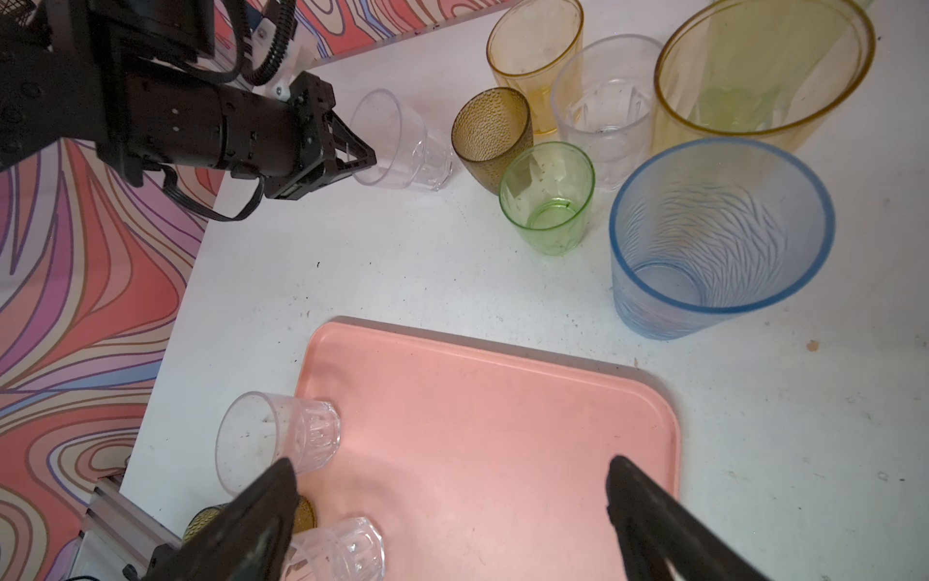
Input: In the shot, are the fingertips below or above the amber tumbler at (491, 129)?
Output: below
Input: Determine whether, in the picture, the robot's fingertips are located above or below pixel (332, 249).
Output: below
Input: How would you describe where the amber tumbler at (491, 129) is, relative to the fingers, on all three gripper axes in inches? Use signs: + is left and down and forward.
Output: [-2.0, -2.9, +12.1]
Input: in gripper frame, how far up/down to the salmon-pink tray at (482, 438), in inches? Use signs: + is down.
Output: +6.3
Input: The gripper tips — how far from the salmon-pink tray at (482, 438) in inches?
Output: 8.7
